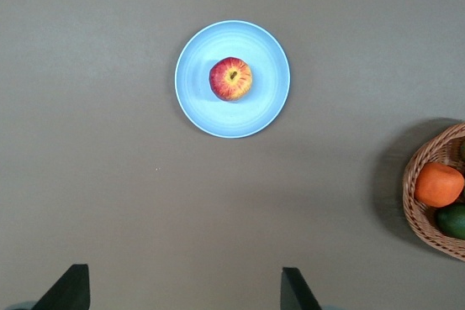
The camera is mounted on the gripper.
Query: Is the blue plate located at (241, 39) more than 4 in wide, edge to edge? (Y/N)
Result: Y
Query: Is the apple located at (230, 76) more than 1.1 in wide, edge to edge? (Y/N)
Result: Y
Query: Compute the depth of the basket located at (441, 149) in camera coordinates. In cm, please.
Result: 58.3 cm
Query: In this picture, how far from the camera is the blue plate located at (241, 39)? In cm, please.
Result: 56.1 cm
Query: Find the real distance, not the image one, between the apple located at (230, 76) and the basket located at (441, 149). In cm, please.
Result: 40.9 cm
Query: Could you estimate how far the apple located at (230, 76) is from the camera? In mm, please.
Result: 515 mm
